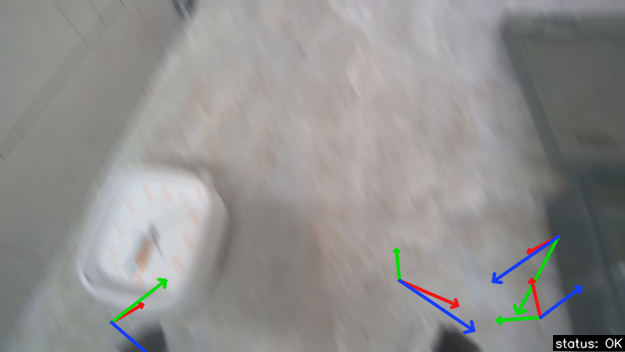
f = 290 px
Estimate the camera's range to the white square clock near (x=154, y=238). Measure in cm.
20.7
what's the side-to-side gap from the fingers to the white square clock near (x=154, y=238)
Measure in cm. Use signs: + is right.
-10.3
